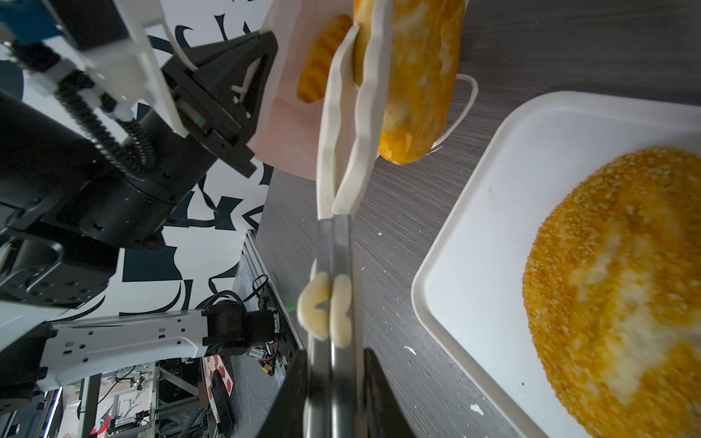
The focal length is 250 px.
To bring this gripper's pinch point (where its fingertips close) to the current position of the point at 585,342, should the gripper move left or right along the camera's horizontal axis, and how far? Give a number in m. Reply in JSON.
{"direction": "right", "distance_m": 0.135}

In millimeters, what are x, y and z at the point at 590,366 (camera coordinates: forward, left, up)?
(133, -138, -73)

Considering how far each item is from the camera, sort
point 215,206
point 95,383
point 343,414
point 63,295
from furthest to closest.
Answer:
1. point 95,383
2. point 215,206
3. point 63,295
4. point 343,414

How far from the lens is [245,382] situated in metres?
0.645

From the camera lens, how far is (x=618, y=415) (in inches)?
4.99

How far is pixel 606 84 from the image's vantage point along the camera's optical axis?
0.576 ft

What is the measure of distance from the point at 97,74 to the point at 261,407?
637 mm

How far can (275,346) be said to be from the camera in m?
0.508

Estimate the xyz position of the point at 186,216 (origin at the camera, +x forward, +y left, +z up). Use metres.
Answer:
(0.653, 0.395, 0.011)

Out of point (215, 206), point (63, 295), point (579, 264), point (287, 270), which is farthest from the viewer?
point (215, 206)

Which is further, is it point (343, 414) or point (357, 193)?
point (357, 193)

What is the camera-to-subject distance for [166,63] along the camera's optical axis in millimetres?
179

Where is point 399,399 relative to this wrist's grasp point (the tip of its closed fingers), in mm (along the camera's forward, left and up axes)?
(191, -77, -144)

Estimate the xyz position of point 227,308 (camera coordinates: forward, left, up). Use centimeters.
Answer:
(46.3, 20.3, -15.5)

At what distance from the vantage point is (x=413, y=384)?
10.77 inches

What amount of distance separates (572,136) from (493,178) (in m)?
0.057

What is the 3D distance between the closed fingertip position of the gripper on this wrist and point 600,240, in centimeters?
15.2

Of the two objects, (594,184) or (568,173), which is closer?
(594,184)

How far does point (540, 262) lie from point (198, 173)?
26.5 cm

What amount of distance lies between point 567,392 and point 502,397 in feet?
0.236

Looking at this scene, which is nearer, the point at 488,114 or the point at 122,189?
the point at 122,189

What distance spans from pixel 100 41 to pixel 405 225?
28.5 centimetres

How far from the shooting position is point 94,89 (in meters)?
0.137

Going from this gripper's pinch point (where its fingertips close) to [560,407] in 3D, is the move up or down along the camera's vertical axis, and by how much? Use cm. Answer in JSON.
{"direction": "down", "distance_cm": 7.6}

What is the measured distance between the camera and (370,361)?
8.3 centimetres

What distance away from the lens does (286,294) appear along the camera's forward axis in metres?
0.529

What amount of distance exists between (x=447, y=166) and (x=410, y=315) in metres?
0.162
